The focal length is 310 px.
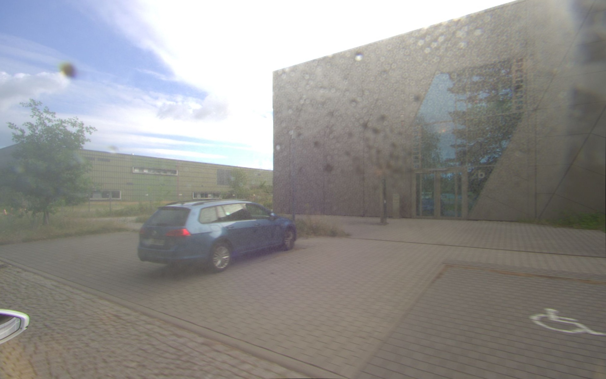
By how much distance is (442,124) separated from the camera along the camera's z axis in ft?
52.5

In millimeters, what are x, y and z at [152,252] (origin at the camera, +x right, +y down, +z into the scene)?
(-2979, 1093, 6140)

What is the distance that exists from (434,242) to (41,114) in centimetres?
1625

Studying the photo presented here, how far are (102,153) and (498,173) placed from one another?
68.9m

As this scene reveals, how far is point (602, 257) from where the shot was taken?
7.26m

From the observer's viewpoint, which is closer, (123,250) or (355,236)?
(123,250)

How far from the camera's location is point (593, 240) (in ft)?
30.8

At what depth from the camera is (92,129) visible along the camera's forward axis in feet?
46.4

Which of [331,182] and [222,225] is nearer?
[222,225]

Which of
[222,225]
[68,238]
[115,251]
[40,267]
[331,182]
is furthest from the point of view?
[331,182]

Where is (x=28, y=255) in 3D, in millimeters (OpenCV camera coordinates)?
(-7918, 1665, 8939)

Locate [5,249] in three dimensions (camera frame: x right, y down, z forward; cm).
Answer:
(-963, 167, 1003)

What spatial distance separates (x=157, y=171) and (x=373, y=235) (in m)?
71.0

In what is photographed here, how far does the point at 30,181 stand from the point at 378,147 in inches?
640

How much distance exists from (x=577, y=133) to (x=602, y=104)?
51.7 inches

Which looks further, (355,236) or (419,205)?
(419,205)

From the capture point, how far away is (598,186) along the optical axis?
1278 cm

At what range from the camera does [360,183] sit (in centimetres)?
1860

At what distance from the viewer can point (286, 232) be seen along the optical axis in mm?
8789

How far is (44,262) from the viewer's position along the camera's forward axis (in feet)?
26.2

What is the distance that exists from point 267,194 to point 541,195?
65.4m

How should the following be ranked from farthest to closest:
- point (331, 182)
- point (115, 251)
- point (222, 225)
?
1. point (331, 182)
2. point (115, 251)
3. point (222, 225)

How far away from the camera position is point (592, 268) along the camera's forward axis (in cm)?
635
